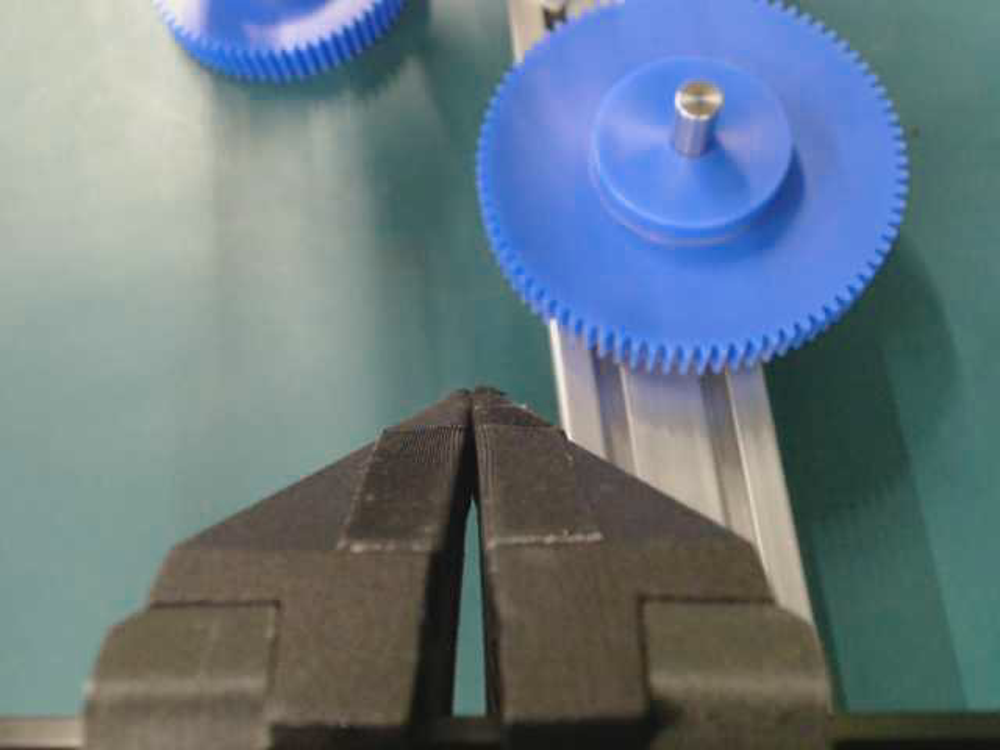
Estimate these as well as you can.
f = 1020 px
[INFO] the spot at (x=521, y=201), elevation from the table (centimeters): 5.3
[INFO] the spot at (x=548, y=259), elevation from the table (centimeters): 5.3
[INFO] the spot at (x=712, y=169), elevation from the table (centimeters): 6.2
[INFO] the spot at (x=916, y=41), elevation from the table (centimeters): 0.0
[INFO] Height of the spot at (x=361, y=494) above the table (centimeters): 21.5
